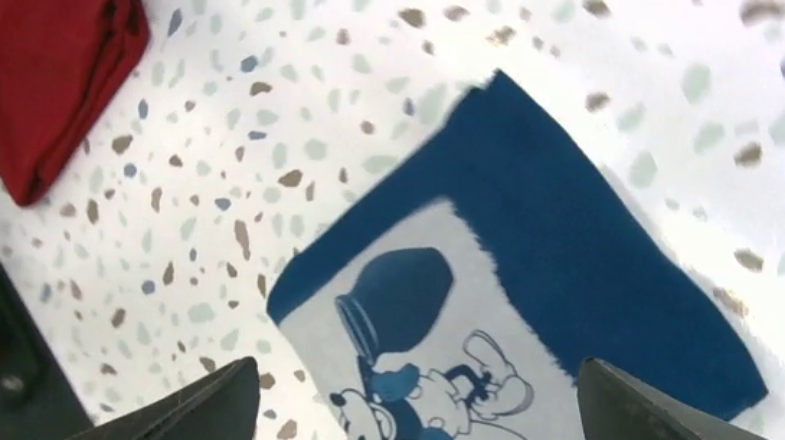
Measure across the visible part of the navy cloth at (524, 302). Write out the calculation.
True span ≈ 20.2 cm
Opposite edges: (340, 419), (641, 229)
Apparent span = √((641 − 340)² + (419 − 229)²) = 356 px
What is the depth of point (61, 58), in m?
0.467
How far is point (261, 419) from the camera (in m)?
0.415
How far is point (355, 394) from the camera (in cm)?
33.9
